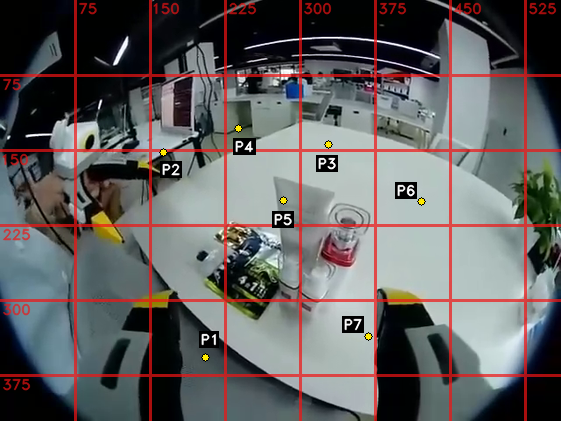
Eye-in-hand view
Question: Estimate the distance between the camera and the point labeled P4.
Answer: 3.54 metres

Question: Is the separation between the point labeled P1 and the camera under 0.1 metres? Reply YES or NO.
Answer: NO

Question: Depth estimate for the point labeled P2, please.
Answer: 0.49 metres

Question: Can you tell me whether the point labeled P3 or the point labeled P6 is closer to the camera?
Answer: The point labeled P6

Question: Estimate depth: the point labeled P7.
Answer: 0.20 metres

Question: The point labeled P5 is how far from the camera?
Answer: 0.18 metres

